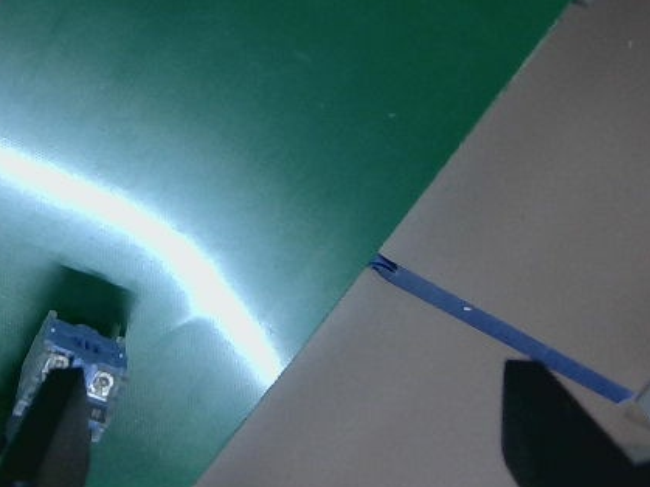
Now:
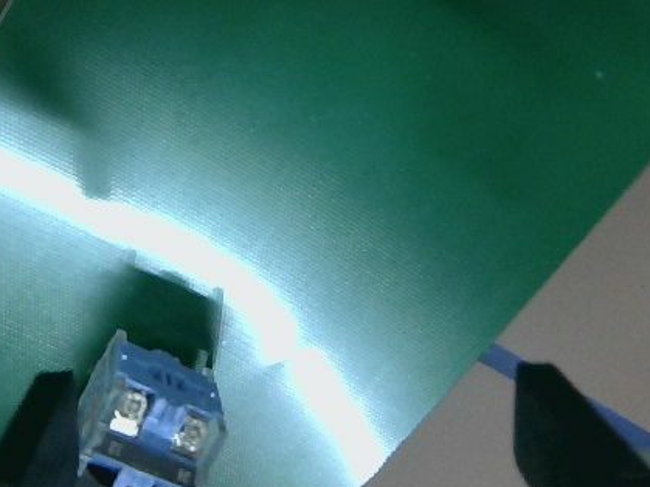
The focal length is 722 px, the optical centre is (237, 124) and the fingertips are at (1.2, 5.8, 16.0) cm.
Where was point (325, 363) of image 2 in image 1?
[226, 314]
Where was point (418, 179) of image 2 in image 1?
[298, 151]
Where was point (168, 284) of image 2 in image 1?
[91, 277]
